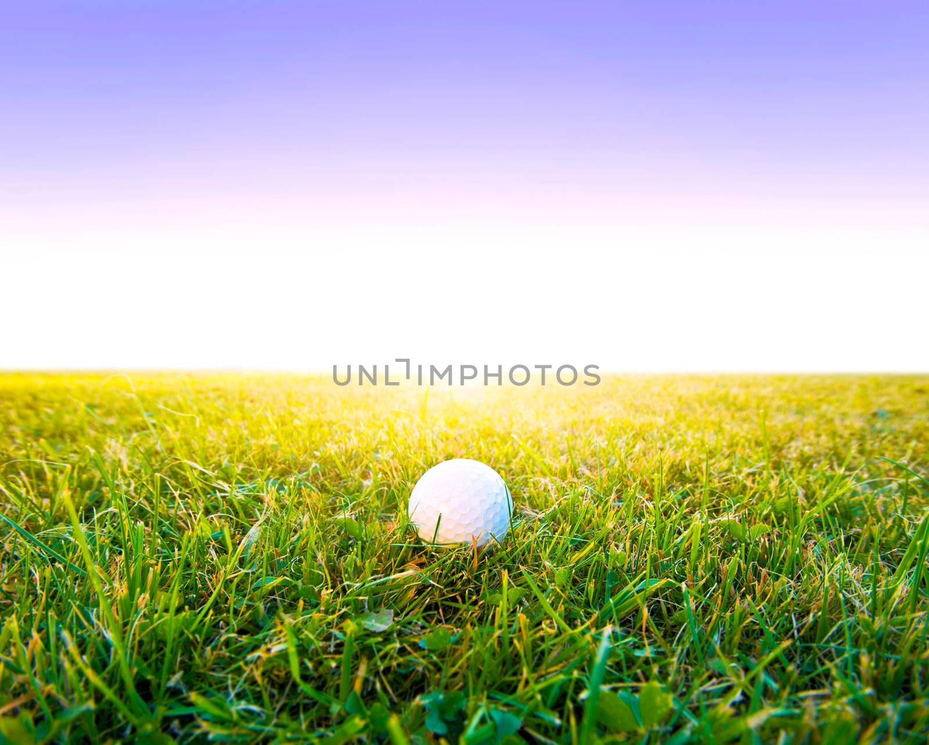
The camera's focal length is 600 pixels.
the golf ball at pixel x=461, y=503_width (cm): 4.3
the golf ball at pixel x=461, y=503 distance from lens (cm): 24.7
